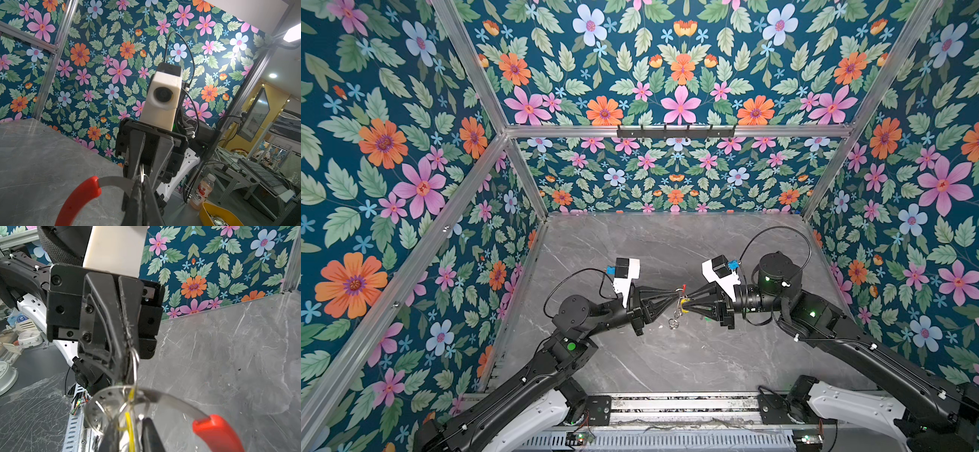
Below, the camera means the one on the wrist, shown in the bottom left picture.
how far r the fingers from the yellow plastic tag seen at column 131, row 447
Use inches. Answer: 0.5
